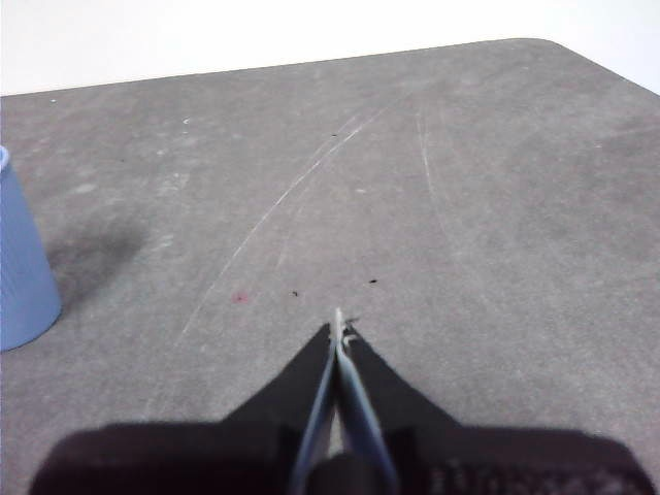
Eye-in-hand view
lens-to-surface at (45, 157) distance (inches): 19.6
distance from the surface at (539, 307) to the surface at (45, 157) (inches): 19.8
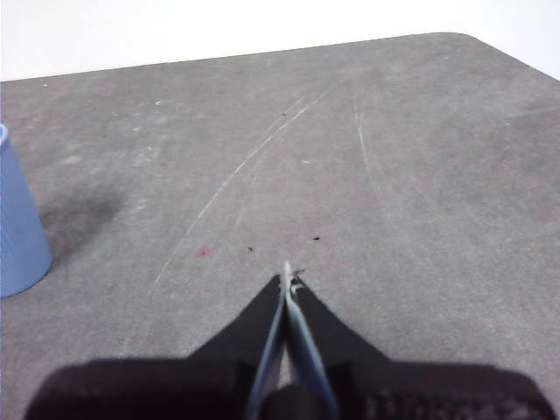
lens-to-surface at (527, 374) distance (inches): 8.3
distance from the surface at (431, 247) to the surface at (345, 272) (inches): 2.7
